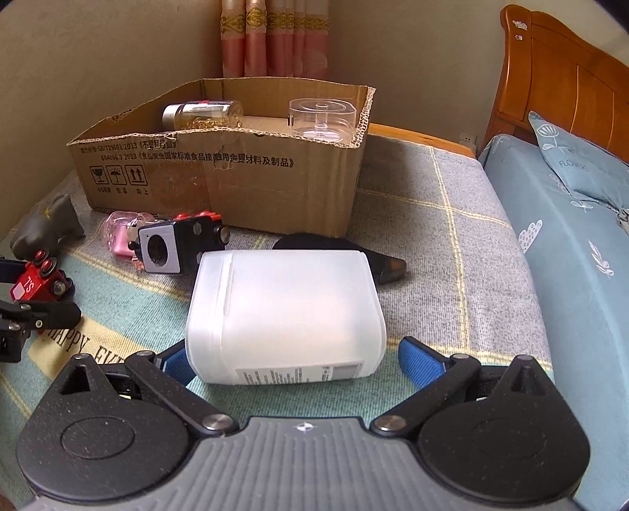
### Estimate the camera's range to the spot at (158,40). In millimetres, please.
~378 millimetres

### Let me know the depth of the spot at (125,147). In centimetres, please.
~17.2 centimetres

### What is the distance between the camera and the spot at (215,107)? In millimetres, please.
~276 millimetres

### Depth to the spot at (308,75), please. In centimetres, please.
~80.9 centimetres

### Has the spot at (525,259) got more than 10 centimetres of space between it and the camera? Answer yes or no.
Yes

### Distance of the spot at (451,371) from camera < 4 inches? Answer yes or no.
Yes

